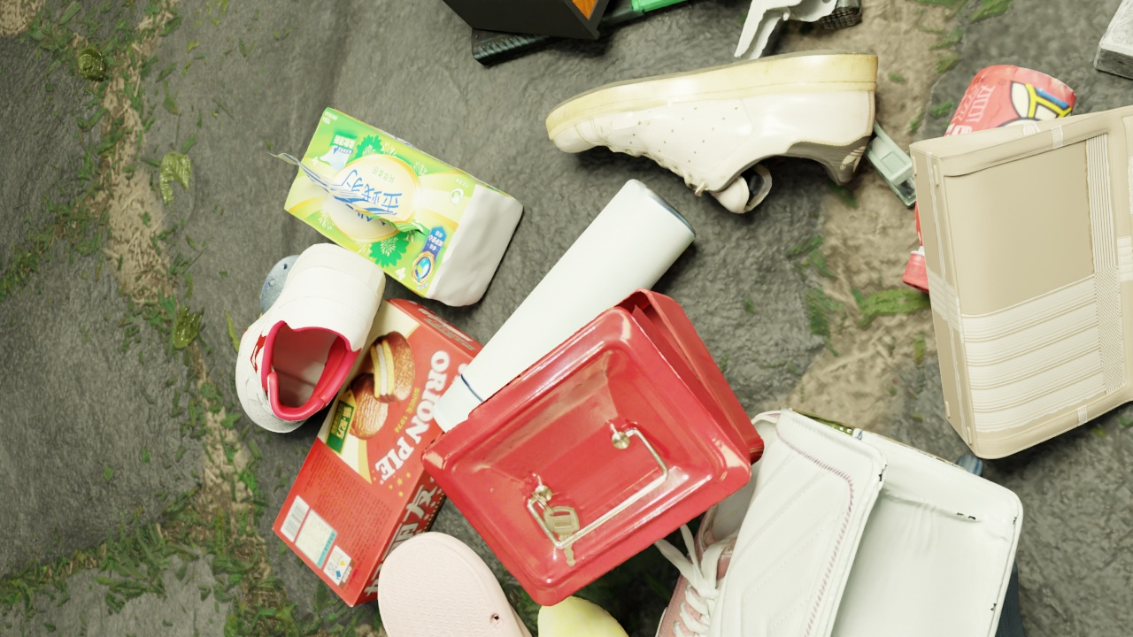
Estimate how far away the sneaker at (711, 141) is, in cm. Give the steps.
Edge pixels: (546, 132), (877, 76)
Real span across the line of sight: about 24.2 cm
Span in pixels = sqrt((877 - 546)^2 + (132 - 76)^2) = 336 px
Focal length: about 810 px
Distance = focal length * real span / span in pixels = 810 * 24.2 / 336 = 58.3 cm
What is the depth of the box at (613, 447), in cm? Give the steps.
Edge pixels: (473, 527), (718, 365)
Real span across the line of sight: about 18.0 cm
Span in pixels = sqrt((718 - 473)^2 + (527 - 365)^2) = 294 px
Distance = focal length * real span / span in pixels = 810 * 18.0 / 294 = 49.6 cm
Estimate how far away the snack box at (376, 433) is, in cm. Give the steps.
Edge pixels: (452, 324), (324, 581)
Real span across the line of sight: about 24.6 cm
Span in pixels = sqrt((452 - 324)^2 + (581 - 324)^2) = 287 px
Distance = focal length * real span / span in pixels = 810 * 24.6 / 287 = 69.4 cm
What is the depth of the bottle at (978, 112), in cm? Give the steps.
Edge pixels: (1064, 83), (904, 283)
Real span across the line of sight: about 15.8 cm
Span in pixels = sqrt((1064 - 904)^2 + (283 - 83)^2) = 256 px
Distance = focal length * real span / span in pixels = 810 * 15.8 / 256 = 50.0 cm
